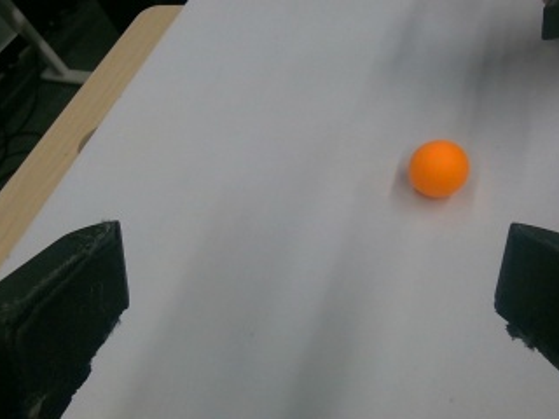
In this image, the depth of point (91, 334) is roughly 2.9 inches.
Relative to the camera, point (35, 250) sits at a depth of 13.4 inches.
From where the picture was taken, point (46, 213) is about 14.2 inches away.
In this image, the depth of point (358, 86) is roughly 14.0 inches.
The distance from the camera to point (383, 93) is 13.6 inches.
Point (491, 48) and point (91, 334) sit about 15.6 inches from each other.
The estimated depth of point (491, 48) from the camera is 13.6 inches.
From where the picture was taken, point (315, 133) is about 13.4 inches away.
